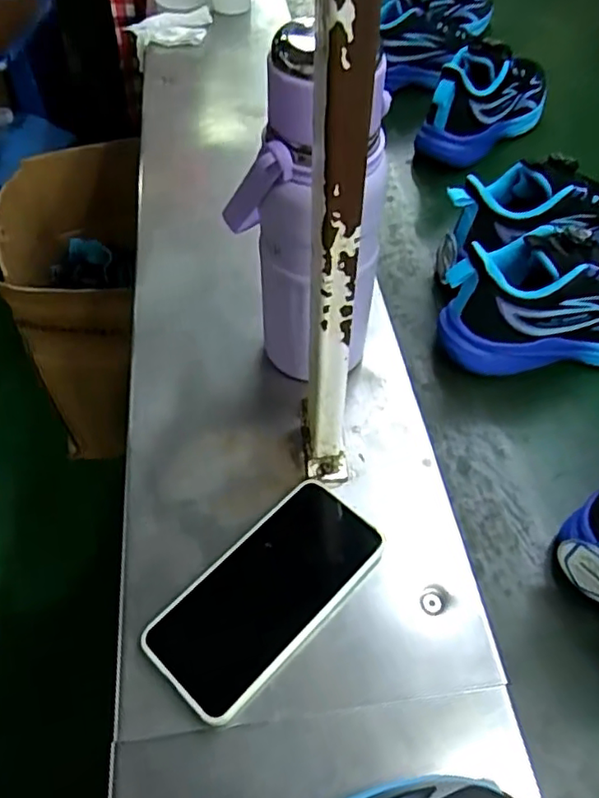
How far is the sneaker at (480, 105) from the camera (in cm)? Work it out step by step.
Edges: (505, 44), (456, 168)
Physical size across the view ≈ 17.1 cm
Size in pixels = √((505 − 456)² + (168 − 44)²) = 133 px
Focal length ≈ 620 px
Distance = focal length × physical size / size in pixels = 620 × 17.1 / 133 = 79.7 cm
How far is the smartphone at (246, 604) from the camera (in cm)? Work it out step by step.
Edges: (174, 688), (354, 510)
Physical size across the view ≈ 16.7 cm
Size in pixels = √((354 − 174)² + (688 − 510)²) = 253 px
Distance = focal length × physical size / size in pixels = 620 × 16.7 / 253 = 40.9 cm
